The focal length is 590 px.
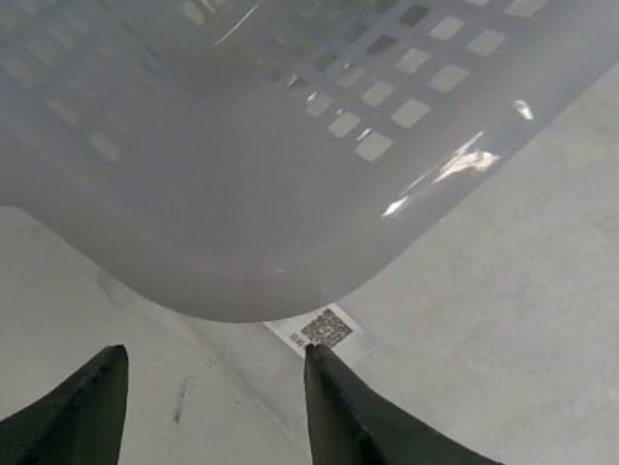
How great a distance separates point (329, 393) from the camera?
0.11m

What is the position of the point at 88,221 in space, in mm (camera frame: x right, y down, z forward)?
(-39, -2, 100)

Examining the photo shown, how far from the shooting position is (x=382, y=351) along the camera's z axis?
0.26 m

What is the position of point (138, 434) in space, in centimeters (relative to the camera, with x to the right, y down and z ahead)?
(-7.4, 8.7, 24.5)

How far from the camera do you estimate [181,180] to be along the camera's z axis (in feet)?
0.42

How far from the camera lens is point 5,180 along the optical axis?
3.67 inches

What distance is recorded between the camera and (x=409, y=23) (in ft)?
0.49

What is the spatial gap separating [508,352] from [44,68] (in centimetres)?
23.6

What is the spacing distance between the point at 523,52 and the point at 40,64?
0.10m

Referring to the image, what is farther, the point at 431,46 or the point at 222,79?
the point at 222,79

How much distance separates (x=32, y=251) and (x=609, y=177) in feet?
0.76

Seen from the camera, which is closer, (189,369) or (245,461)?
(189,369)

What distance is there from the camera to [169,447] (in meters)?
0.25

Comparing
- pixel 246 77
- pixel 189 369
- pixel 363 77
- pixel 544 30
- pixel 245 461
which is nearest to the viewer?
pixel 544 30

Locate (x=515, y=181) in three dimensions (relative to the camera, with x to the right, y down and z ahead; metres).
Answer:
(0.082, -0.020, 0.246)

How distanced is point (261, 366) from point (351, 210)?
0.14m

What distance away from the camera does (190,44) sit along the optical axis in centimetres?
19.4

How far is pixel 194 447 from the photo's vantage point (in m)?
0.26

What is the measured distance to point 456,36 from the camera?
0.14m

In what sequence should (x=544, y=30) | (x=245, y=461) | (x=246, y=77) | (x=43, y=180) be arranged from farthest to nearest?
(x=245, y=461) → (x=246, y=77) → (x=544, y=30) → (x=43, y=180)

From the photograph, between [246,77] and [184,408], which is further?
[184,408]

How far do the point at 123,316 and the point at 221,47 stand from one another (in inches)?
4.22

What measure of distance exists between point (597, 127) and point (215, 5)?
0.519 ft
